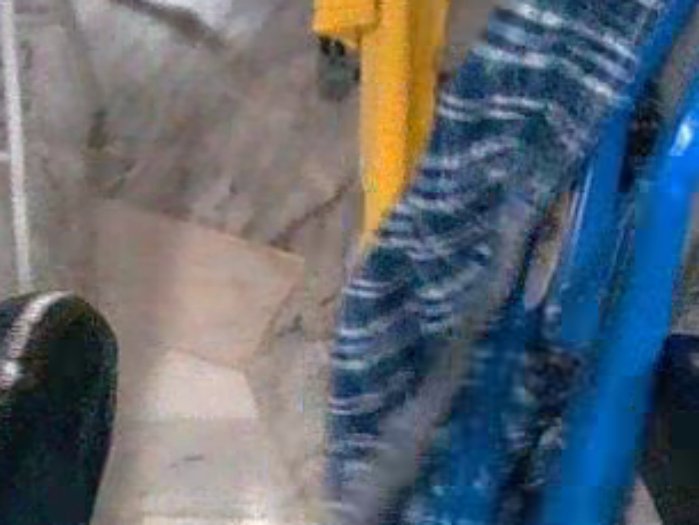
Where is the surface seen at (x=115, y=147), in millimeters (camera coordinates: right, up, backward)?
(-346, 167, -1349)

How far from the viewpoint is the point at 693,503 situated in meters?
0.088

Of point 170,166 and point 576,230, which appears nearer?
point 576,230

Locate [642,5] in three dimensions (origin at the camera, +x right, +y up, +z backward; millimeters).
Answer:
(46, 40, -148)

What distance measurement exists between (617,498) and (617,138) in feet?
0.211

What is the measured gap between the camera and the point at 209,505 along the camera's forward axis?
3.143 feet

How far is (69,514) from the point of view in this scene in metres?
0.081

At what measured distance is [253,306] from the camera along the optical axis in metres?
1.147

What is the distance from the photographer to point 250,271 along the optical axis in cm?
118.5

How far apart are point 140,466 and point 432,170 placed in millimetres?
876

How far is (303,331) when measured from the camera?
3.697ft

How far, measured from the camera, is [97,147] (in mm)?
1348

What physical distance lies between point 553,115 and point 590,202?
0.073 feet

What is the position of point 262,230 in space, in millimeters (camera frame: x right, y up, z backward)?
(-119, 42, -1238)

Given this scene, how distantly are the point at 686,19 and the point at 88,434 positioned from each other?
0.348 feet

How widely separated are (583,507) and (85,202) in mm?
1241

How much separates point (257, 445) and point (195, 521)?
0.111m

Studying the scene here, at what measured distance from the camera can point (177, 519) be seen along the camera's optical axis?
3.103ft

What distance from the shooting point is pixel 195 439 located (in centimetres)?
101.4
